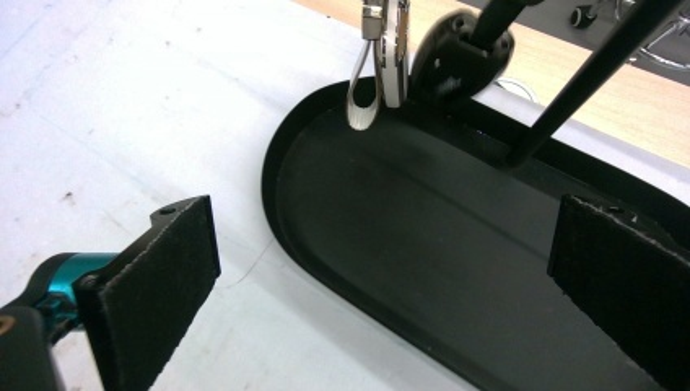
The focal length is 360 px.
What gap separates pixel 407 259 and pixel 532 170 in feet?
0.353

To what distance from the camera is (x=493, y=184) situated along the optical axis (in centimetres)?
24.5

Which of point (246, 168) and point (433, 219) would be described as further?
point (246, 168)

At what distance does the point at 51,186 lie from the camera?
0.285 metres

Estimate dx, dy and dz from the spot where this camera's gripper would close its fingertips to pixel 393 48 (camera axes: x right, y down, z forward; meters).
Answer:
(0.015, -0.079, 0.062)

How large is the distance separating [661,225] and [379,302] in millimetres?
182

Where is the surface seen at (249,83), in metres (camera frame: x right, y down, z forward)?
(-0.079, -0.093, 0.296)

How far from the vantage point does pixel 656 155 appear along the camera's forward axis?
24.4cm

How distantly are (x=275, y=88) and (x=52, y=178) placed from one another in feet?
0.646

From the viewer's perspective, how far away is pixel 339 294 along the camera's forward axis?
23.0 centimetres

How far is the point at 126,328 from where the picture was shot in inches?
2.38

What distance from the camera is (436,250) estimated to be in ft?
0.774

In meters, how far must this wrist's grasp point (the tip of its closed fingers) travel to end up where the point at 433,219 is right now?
0.141

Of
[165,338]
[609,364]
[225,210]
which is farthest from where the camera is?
[225,210]

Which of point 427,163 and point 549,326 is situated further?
point 427,163

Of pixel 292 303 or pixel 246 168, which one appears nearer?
pixel 292 303

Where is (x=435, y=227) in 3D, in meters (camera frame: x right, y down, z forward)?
(0.062, 0.022, 0.240)

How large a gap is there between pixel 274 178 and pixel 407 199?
98mm

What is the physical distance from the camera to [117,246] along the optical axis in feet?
0.859

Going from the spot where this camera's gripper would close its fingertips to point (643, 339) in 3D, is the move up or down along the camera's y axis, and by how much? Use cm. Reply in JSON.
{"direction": "down", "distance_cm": 2.2}

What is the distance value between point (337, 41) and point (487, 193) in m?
0.175

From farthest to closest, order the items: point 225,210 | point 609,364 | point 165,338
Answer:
point 225,210 → point 609,364 → point 165,338

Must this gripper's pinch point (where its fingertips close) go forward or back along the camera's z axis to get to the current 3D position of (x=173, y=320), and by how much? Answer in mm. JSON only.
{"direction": "back", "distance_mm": 38}

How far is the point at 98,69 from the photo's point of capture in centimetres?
32.0

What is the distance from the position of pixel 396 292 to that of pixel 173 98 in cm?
24.1

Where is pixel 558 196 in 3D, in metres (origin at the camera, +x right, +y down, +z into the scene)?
(0.145, 0.001, 0.238)

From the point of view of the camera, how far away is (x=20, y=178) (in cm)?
29.1
